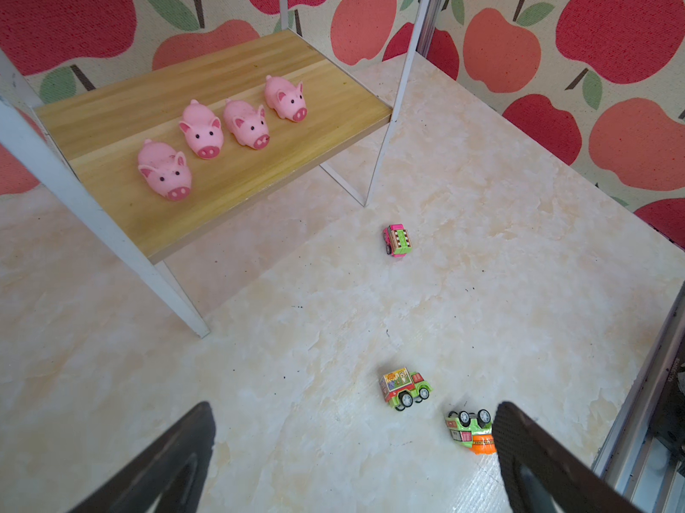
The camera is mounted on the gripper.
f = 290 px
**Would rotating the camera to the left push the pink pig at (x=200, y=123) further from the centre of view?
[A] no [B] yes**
A

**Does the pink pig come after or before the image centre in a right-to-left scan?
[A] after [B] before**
A

